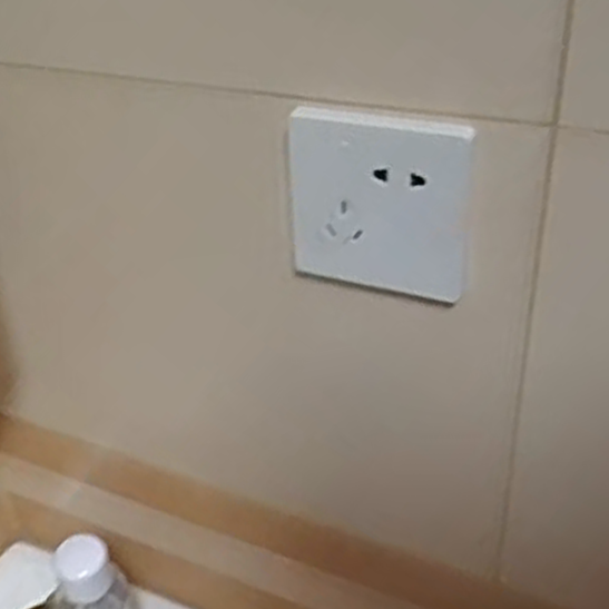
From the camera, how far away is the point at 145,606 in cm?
73.4

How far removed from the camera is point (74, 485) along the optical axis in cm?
70.1

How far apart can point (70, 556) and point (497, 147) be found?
1.286ft

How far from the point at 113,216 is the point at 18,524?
344 mm

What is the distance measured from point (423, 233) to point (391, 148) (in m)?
0.048

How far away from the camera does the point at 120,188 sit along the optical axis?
55.2 centimetres

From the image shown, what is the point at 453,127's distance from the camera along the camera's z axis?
0.387 m

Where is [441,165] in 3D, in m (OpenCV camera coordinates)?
(0.059, -0.062, 0.397)

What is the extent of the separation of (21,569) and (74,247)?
1.114ft

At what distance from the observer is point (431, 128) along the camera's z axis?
389mm

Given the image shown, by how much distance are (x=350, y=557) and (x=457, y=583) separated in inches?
2.78

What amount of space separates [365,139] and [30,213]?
26.7 cm

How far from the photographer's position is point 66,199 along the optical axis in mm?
560

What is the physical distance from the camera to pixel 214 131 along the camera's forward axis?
0.504m

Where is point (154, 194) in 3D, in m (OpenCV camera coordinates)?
(-0.097, -0.071, 0.558)

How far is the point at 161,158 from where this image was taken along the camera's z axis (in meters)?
0.528

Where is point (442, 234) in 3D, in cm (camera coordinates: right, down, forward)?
(6.3, -3.3, 42.4)

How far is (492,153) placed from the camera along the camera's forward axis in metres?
0.389
